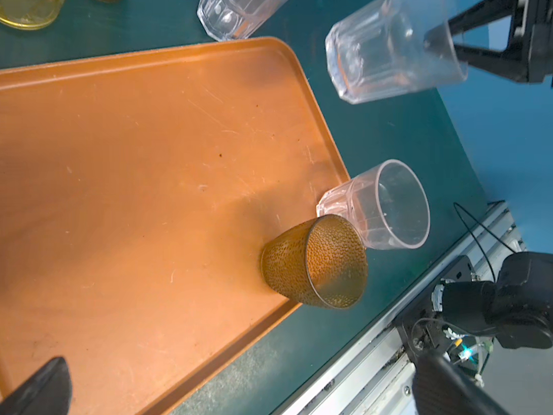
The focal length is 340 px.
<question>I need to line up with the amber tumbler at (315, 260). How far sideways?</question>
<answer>Right by 0.063 meters.</answer>
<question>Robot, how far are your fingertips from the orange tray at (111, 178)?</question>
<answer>Around 0.224 meters.</answer>
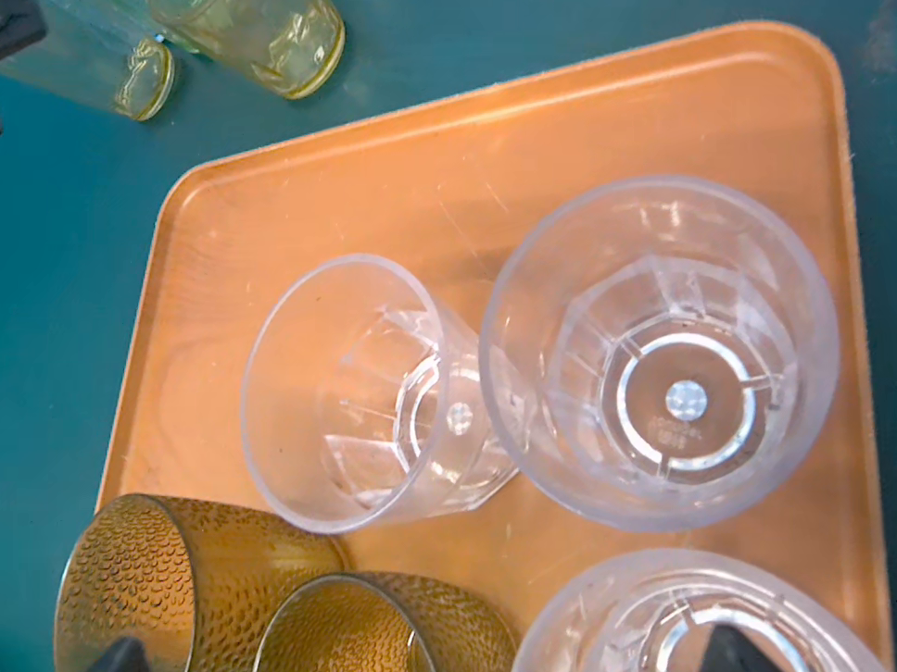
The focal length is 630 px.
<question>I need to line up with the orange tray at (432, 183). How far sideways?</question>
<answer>Right by 0.015 meters.</answer>
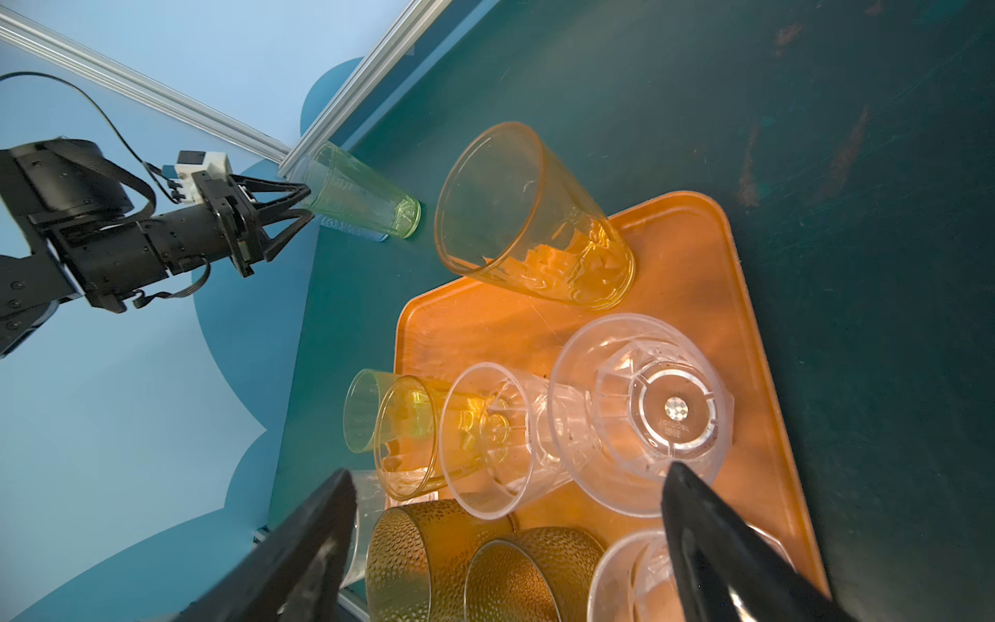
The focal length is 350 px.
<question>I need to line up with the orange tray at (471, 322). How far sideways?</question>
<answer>Left by 0.027 meters.</answer>
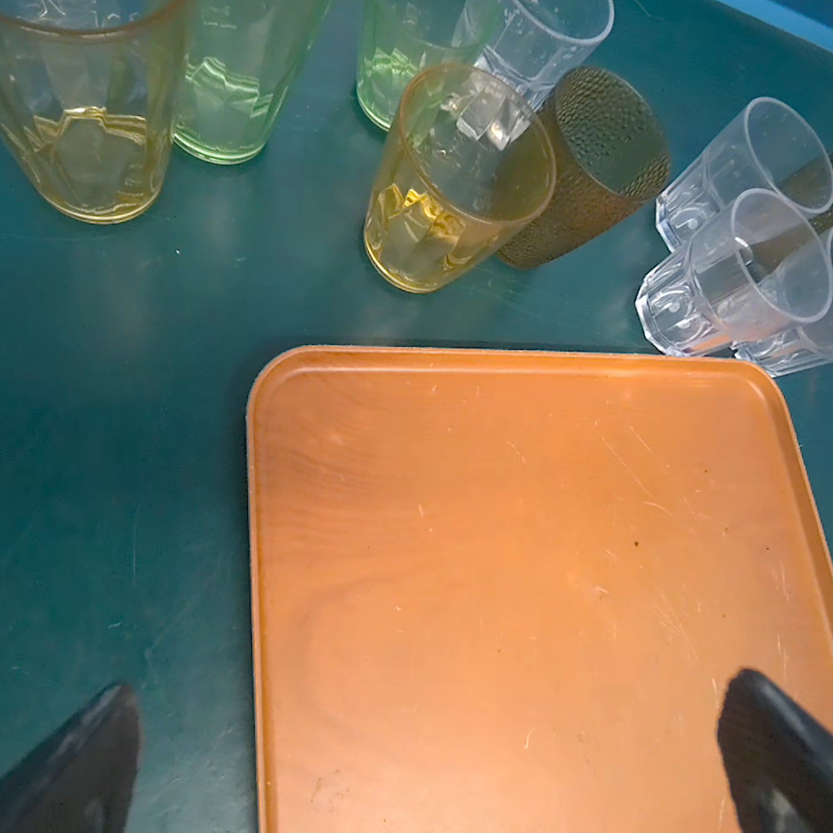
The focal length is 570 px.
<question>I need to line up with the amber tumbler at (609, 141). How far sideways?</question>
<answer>Right by 0.097 meters.</answer>
